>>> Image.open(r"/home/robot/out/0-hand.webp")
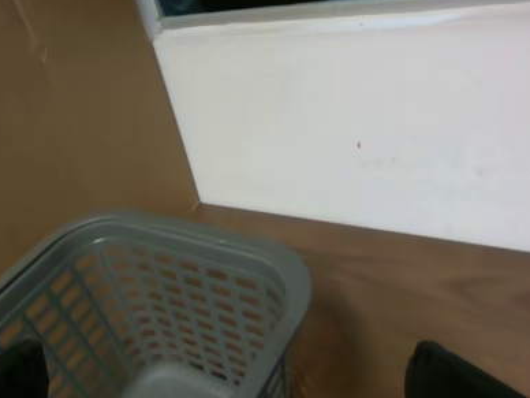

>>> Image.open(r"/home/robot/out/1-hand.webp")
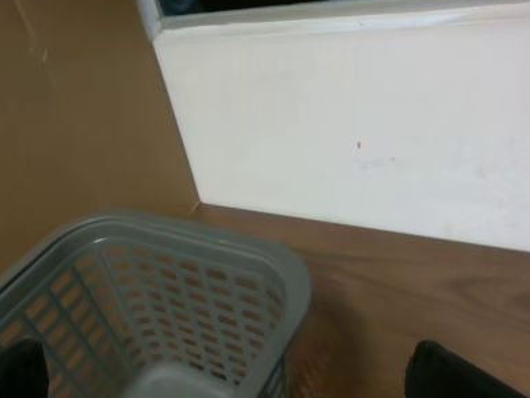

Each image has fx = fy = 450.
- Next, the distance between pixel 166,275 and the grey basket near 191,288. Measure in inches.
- The distance is about 1.6 inches.
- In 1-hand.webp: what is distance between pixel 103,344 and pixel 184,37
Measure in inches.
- I'd say 19.4 inches.
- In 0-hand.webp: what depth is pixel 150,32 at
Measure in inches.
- Approximately 29.3 inches.
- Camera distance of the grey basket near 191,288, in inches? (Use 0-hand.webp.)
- Maybe 18.6 inches.
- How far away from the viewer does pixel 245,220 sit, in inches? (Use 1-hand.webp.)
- Roughly 34.7 inches from the viewpoint.
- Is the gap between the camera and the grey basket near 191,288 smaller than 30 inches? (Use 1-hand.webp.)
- yep
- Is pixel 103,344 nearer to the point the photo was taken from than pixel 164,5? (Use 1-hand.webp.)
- yep
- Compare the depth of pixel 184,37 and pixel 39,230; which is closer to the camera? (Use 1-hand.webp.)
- It's pixel 39,230.
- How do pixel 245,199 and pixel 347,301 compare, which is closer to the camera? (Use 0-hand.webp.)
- Pixel 347,301 is the nearer one.
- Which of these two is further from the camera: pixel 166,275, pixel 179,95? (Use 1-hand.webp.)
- Probably pixel 179,95.
